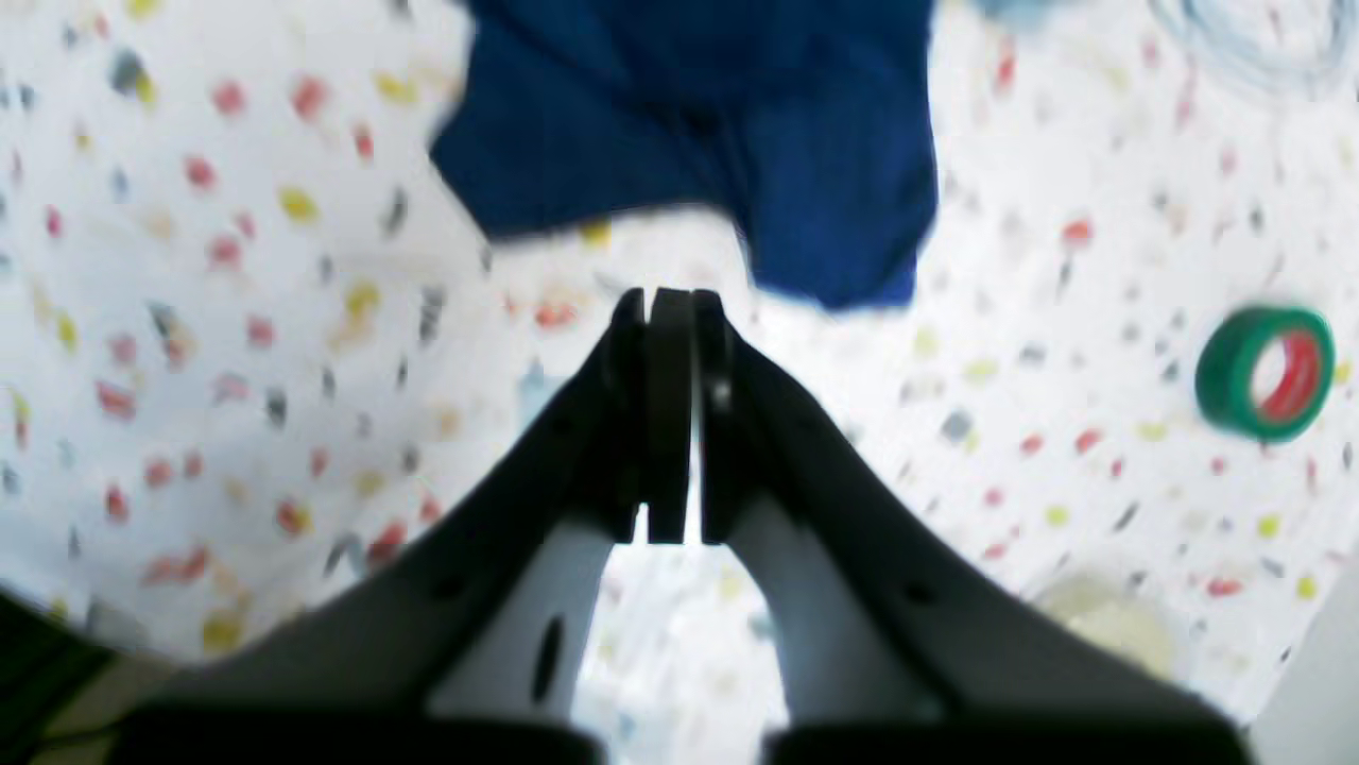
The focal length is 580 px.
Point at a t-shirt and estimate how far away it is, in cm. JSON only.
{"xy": [721, 117], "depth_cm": 19.1}
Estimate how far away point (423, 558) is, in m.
0.06
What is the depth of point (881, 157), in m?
0.20
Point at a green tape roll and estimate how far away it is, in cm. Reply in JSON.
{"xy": [1265, 372], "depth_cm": 23.3}
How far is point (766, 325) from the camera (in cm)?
21.4
